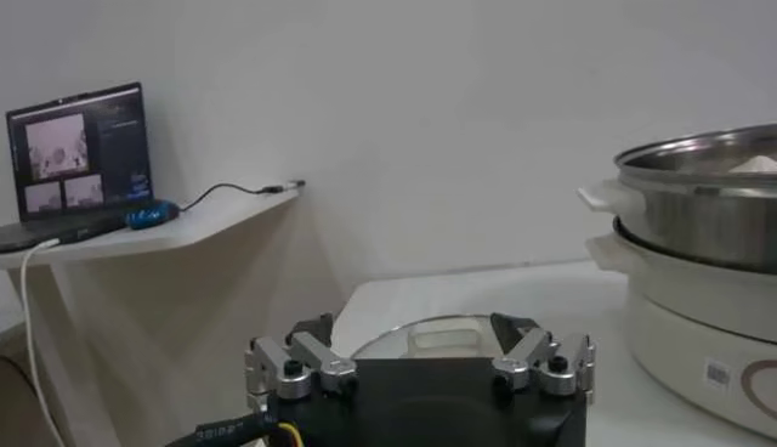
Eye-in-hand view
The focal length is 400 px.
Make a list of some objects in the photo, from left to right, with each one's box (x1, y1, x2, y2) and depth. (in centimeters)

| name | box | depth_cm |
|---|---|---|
| black laptop | [0, 83, 153, 253] | 82.6 |
| blue computer mouse | [125, 200, 180, 230] | 58.1 |
| metal steamer pot | [578, 124, 777, 273] | 31.6 |
| white electric cooker | [586, 233, 777, 438] | 32.5 |

